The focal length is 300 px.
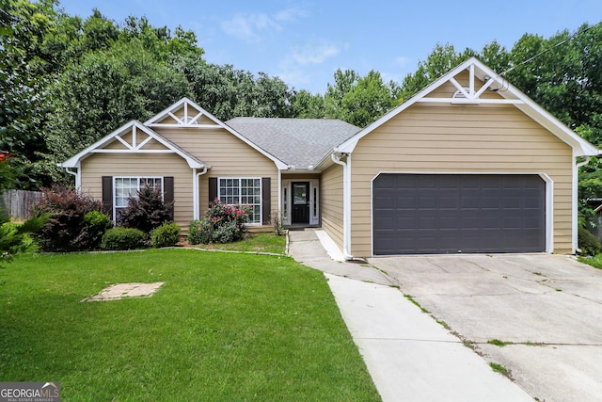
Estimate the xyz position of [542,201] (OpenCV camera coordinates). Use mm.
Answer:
(6749, 0, 8398)

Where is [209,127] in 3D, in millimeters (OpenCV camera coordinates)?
(-3503, -2803, 11469)

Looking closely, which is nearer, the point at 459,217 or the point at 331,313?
the point at 331,313

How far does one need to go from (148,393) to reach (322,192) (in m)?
11.5

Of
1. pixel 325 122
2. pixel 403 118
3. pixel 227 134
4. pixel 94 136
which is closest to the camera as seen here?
pixel 403 118

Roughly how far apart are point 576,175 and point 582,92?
57.7 feet

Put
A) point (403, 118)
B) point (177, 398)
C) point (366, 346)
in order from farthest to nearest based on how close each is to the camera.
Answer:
point (403, 118) > point (366, 346) > point (177, 398)

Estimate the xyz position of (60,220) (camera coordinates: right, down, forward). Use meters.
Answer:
(-6.87, 0.56, 8.58)

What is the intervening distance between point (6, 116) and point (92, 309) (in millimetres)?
2639

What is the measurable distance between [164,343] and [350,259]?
5.30 m

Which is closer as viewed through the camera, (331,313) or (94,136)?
(331,313)

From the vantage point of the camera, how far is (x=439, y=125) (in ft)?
26.7

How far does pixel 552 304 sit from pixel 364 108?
28.5m

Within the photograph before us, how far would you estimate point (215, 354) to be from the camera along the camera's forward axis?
118 inches

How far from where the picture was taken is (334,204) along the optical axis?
1003 cm

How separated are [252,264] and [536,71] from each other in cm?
2590

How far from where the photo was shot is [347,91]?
34969 millimetres

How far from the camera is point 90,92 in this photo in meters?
14.5

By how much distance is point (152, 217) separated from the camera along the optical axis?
31.7ft

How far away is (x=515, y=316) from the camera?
4254 mm

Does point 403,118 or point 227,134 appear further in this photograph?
point 227,134

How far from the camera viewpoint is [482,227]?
833 cm

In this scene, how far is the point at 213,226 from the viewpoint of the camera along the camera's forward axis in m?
10.1
